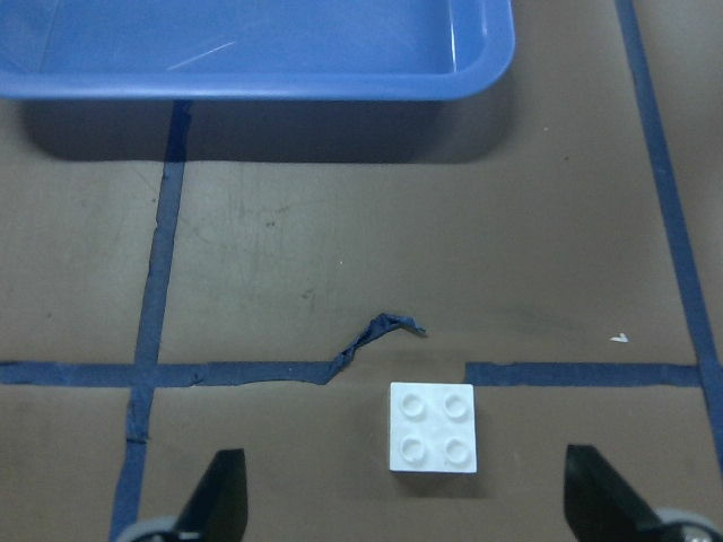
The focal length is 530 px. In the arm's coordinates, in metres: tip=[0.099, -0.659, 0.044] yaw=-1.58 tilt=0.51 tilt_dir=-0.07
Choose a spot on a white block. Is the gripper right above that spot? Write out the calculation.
White block: pixel (430, 414)
Going straight down, the gripper lands at: (394, 465)
Gap right in the picture ≈ 0.014 m
Gap up in the picture ≈ 0.017 m
Picture right, in the arm's axes = (cos(yaw), sin(yaw)) = (cos(-1.58), sin(-1.58)) = (-0.009, -1.000)
Picture up, in the arm's axes = (-sin(yaw), cos(yaw)) = (1.000, -0.009)
Move = gap right * picture right + gap up * picture up = 0.014 * (-0.009, -1.000) + 0.017 * (1.000, -0.009) = (0.017, -0.014) m
Goal = tip + move = (0.099, -0.659) + (0.017, -0.014) = (0.116, -0.673) m
Length of the move = sqrt(0.017^2 + (-0.014)^2) = 0.022 m
Lined up (within 0.02 m)? 0.022 >= 0.02, so no
